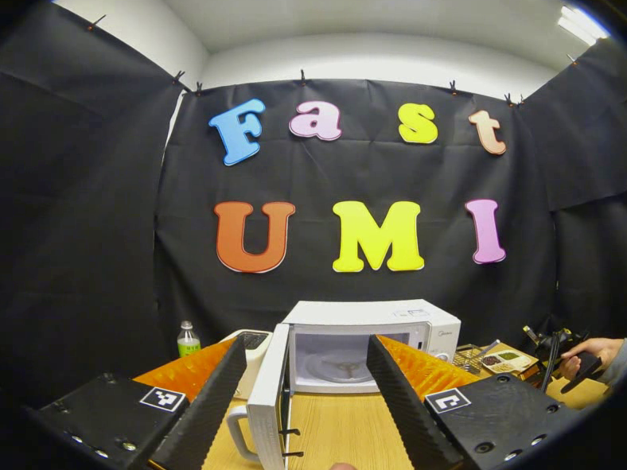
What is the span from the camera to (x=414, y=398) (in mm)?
69

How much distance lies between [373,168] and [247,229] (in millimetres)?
529

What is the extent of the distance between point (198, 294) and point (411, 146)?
1.05m

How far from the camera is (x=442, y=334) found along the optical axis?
0.45 meters

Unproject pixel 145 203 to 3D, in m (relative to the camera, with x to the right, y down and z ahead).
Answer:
(-0.662, -0.137, 0.836)

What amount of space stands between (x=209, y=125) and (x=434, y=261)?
1.11 metres

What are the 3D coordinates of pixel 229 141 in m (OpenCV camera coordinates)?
(-0.349, -0.436, 0.949)

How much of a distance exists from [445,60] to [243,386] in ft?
6.35

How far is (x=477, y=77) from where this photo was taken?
997mm

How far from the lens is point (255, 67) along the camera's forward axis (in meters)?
1.28

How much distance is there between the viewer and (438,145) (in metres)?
0.88

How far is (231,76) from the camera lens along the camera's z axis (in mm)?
1284

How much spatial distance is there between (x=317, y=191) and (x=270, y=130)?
36.3 cm

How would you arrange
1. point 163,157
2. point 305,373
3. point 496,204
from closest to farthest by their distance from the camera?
point 305,373
point 496,204
point 163,157

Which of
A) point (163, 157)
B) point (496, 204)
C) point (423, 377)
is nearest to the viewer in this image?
point (423, 377)

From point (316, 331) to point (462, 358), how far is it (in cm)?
48.0

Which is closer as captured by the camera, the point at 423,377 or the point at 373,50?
the point at 423,377

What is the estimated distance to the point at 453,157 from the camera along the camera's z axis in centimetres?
85.6

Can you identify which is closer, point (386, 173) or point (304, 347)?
point (304, 347)

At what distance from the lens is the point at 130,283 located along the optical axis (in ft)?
2.47

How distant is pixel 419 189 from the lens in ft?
2.83

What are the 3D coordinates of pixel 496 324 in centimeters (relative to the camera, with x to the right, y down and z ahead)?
(72.2, 40.6, 75.5)

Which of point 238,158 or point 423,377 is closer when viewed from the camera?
point 423,377
